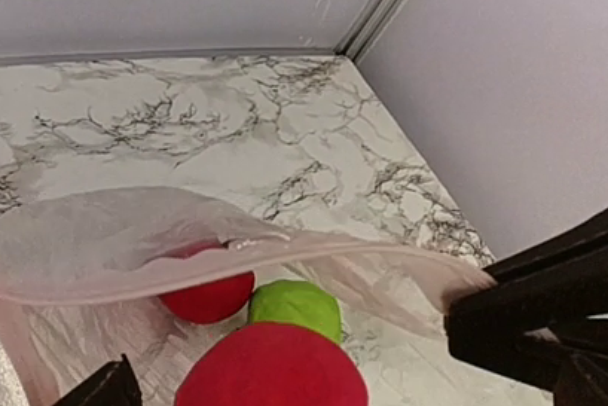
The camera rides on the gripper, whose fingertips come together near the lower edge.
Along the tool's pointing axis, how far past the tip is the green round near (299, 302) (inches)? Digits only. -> 7.8
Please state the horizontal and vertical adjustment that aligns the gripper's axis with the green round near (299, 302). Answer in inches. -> left 1.2, then down 6.5
